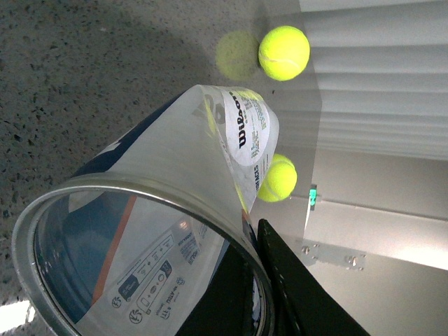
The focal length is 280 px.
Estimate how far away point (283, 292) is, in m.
0.066
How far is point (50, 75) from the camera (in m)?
0.127
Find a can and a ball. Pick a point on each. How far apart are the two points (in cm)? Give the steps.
Can: at (120, 251), depth ≈ 11.7 cm
Ball: at (283, 50), depth ≈ 34.7 cm
Difference across the image ≈ 21.9 cm
Depth difference = 34.7 − 11.7 = 23.0 cm
Total distance = √(difference across the image² + depth difference²) = √(21.9² + 23.0²) = 31.8 cm
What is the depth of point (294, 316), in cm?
6.0
